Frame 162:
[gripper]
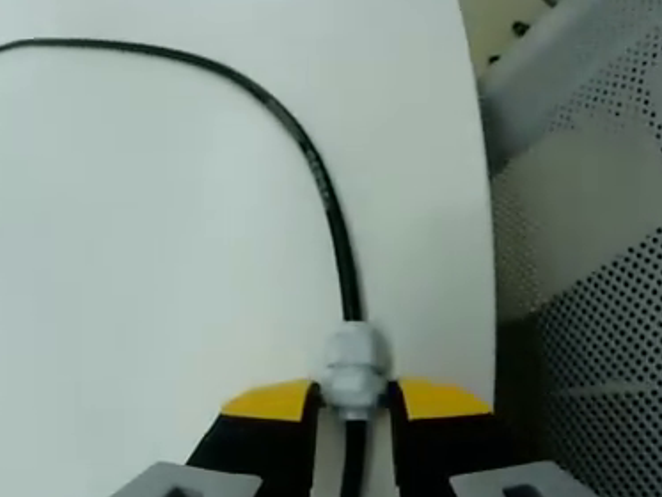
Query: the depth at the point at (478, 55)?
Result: 125.3 cm.
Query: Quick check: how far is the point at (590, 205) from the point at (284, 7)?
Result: 20.4 cm.
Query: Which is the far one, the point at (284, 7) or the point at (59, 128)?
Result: The point at (284, 7).
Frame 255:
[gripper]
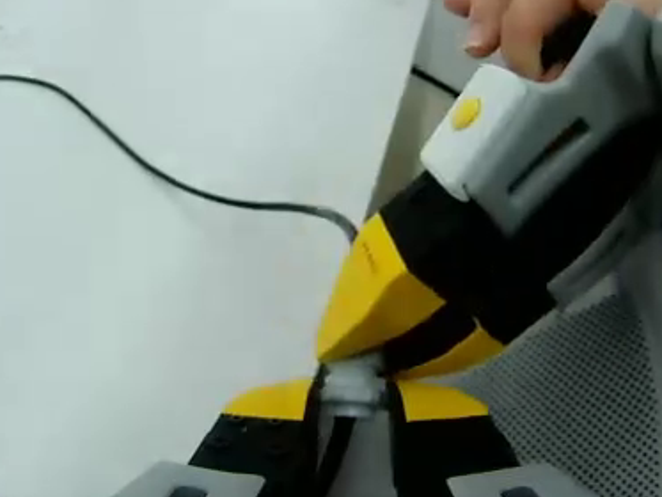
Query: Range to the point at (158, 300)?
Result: 26.1 cm.
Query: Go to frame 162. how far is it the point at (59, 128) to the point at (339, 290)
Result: 18.5 cm.
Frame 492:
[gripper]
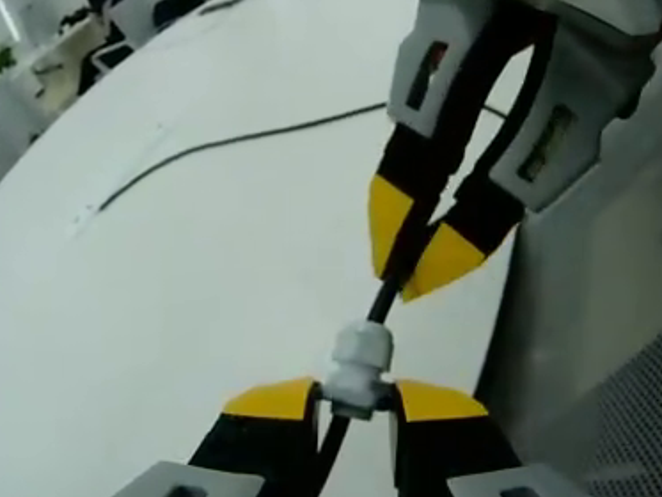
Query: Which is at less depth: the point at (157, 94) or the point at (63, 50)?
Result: The point at (157, 94).
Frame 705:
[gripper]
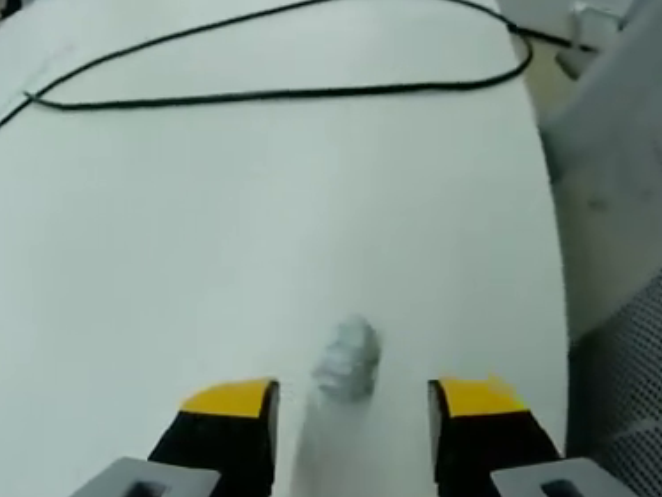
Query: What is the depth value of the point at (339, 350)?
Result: 15.1 cm.
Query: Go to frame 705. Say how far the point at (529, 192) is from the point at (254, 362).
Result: 18.8 cm.
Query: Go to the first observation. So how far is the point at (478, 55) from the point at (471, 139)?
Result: 139.2 cm.
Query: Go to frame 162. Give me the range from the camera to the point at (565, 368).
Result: 12.8 cm.
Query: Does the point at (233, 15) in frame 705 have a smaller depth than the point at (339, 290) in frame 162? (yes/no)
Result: No.
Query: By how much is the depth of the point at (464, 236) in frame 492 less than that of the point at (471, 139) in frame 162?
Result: 3.7 cm.
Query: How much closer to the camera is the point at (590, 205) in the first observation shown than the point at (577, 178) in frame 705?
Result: 8.6 cm.
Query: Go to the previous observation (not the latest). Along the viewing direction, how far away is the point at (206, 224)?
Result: 43.7 cm.
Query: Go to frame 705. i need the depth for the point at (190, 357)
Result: 16.4 cm.
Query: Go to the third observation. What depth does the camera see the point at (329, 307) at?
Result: 34.0 cm.
